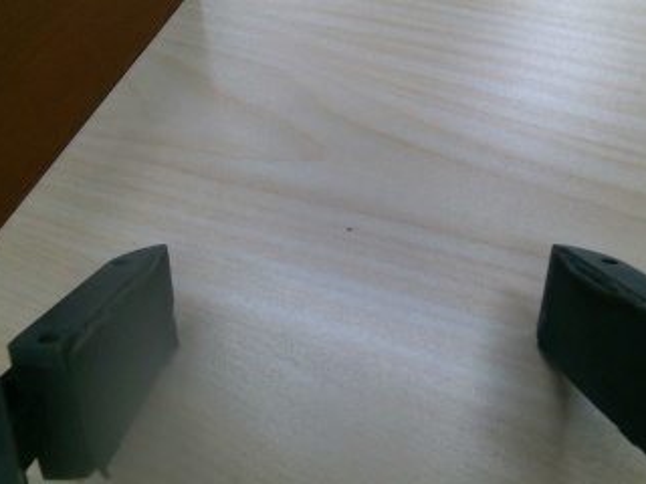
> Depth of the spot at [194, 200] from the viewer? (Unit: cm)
13.4 centimeters
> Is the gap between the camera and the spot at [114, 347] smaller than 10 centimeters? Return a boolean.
True
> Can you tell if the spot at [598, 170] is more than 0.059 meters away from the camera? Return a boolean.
True
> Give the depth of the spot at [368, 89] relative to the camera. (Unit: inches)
6.1 inches
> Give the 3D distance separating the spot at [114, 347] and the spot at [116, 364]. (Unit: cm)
0.3 centimeters
